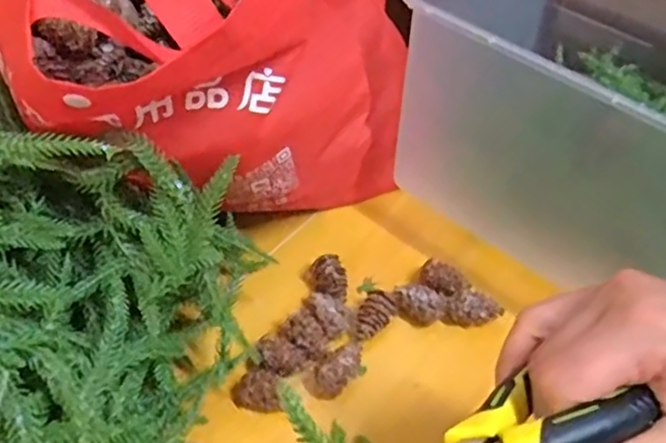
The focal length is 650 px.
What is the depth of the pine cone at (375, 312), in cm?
43.3
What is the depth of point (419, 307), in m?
0.429
